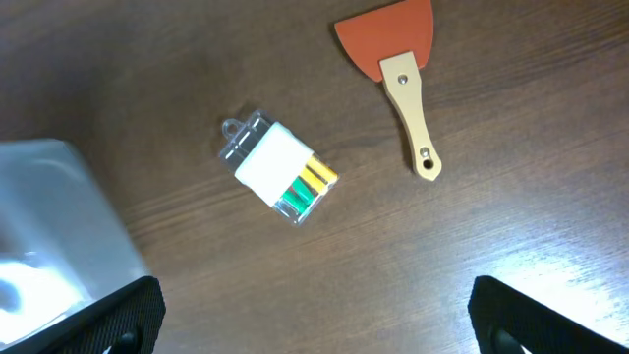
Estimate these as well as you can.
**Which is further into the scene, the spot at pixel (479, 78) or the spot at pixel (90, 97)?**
the spot at pixel (90, 97)

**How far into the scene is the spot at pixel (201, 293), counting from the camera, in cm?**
around 35.5 cm

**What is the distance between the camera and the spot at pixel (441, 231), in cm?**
around 32.8 cm

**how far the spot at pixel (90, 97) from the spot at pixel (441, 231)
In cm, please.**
around 42.9 cm

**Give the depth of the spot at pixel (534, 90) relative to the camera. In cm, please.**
around 32.1 cm

